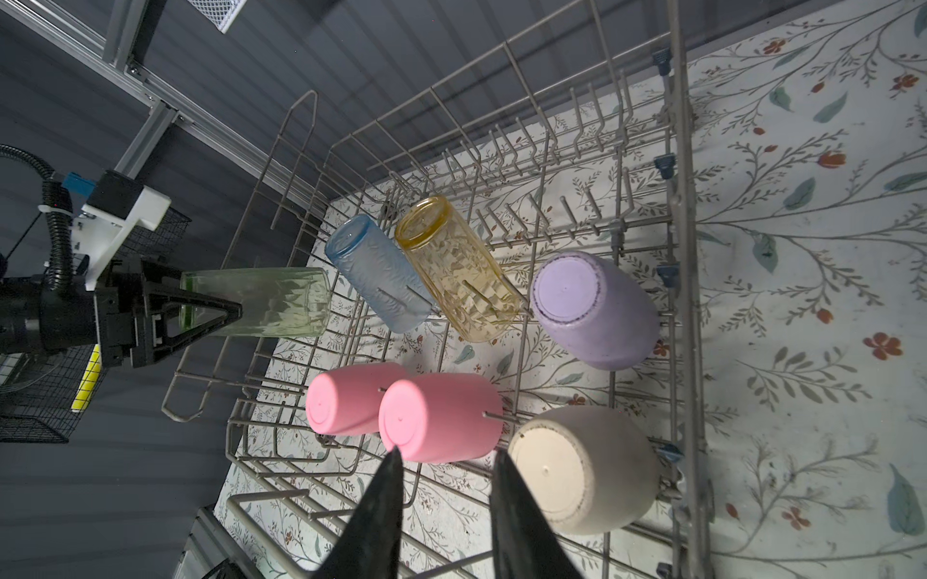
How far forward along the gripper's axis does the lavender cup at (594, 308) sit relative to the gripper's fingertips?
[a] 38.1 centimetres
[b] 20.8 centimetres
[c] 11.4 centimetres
[c]
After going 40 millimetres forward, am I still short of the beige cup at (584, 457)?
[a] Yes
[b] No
[a]
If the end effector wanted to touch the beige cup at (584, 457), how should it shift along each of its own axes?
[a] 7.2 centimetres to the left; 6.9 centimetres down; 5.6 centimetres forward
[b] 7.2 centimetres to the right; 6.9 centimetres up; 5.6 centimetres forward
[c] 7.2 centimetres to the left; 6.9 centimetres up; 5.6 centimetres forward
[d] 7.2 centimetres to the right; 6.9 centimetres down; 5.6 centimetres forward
[d]
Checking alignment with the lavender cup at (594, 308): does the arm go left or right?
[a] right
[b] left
[a]
